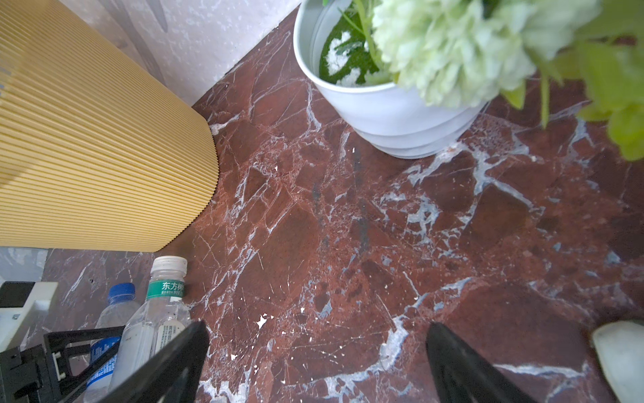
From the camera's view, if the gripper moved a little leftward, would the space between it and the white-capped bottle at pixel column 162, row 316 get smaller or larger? smaller
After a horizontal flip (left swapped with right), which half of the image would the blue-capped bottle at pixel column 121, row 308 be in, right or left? right
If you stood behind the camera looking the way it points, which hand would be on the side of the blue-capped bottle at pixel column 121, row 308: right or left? left
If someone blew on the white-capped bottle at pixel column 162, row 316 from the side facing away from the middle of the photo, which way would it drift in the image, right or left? right
